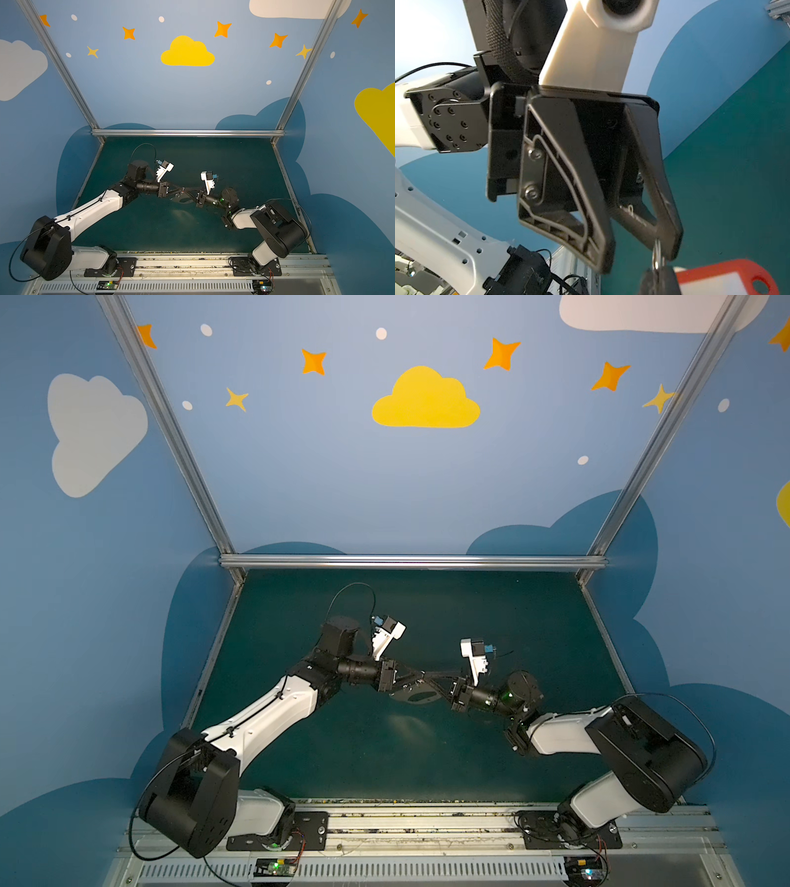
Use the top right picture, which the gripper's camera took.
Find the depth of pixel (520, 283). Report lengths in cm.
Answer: approx. 41.9cm
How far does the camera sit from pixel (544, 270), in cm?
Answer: approx. 45.0cm
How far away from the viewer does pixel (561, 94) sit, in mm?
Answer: approx. 155mm
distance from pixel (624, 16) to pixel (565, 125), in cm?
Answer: approx. 5.9cm
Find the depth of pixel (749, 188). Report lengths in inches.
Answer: approx. 14.6in
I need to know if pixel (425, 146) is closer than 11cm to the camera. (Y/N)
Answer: N
